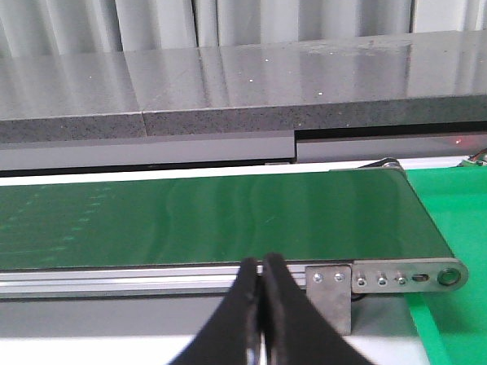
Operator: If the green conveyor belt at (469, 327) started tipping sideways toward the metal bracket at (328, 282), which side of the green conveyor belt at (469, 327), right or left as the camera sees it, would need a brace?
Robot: Left
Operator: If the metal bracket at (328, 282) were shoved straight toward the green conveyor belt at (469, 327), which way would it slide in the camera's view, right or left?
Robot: Right
